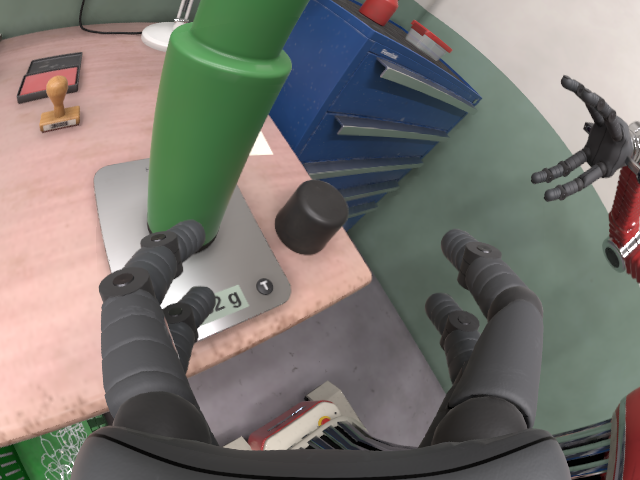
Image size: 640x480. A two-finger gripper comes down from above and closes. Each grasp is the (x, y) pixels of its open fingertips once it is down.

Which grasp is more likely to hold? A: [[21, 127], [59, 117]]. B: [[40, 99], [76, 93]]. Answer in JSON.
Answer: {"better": "B", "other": "misses"}

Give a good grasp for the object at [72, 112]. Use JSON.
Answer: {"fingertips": [[37, 102], [78, 93]]}

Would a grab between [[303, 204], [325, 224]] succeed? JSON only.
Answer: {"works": false, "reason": "too_narrow"}

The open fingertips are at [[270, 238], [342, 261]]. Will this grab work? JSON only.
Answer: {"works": false, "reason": "misses"}

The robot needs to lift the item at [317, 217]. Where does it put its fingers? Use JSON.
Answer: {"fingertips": [[282, 193], [340, 240]]}

